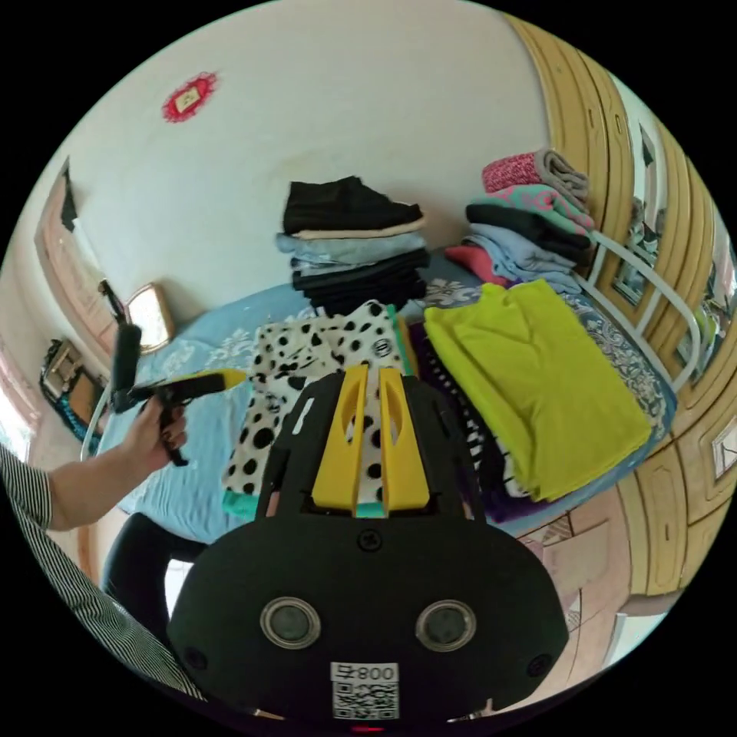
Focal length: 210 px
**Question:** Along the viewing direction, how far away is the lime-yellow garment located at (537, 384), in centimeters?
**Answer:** 26.6 centimeters

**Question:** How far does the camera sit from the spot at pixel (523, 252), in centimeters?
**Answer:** 51.8 centimeters

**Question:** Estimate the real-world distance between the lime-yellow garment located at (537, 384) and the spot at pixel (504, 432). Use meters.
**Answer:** 0.108 meters

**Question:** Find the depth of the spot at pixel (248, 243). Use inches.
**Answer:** 33.6 inches

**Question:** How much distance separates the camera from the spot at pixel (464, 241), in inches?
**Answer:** 30.9 inches

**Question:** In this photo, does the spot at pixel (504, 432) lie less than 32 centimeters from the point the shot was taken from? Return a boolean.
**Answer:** true

